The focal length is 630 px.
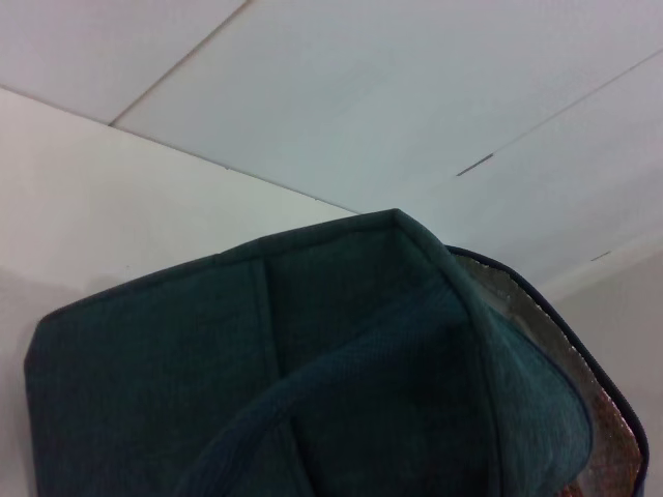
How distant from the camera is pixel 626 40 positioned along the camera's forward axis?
547mm

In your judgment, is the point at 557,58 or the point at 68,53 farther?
the point at 557,58

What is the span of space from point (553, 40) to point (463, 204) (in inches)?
11.50

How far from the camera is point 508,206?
844mm

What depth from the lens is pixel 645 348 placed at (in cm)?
163.8

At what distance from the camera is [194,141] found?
1.521 feet

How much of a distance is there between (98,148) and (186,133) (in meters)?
0.07

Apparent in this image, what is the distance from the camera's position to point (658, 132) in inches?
30.76

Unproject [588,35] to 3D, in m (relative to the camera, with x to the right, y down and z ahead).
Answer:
(0.215, -0.176, 0.519)

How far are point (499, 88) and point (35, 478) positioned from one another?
458 mm

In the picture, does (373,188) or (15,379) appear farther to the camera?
(373,188)

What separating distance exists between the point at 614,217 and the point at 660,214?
160mm

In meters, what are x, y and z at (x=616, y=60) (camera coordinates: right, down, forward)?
(0.263, -0.173, 0.575)

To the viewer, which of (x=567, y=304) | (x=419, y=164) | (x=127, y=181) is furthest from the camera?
(x=567, y=304)

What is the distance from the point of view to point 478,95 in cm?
54.6

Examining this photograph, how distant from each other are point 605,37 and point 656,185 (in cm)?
55.4

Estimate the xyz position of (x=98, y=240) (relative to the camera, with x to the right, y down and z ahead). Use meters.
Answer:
(-0.128, -0.006, 0.359)

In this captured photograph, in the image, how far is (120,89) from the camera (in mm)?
390

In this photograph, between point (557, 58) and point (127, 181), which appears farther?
point (557, 58)

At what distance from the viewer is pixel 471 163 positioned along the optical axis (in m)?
0.67

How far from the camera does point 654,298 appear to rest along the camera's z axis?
163.2 centimetres

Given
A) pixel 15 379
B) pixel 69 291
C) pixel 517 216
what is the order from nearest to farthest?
1. pixel 15 379
2. pixel 69 291
3. pixel 517 216

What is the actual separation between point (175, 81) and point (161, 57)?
0.079ft
